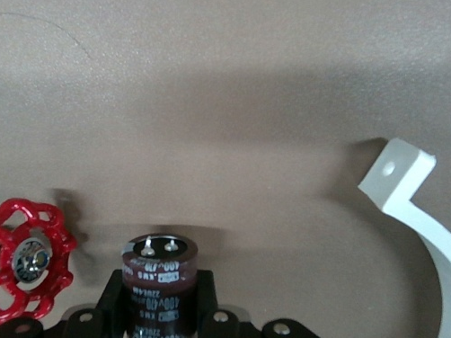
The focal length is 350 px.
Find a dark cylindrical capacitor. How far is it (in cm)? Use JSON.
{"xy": [158, 311], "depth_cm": 12.8}
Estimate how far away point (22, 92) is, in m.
0.155
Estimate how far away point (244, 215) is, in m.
0.160
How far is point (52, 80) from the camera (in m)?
0.153
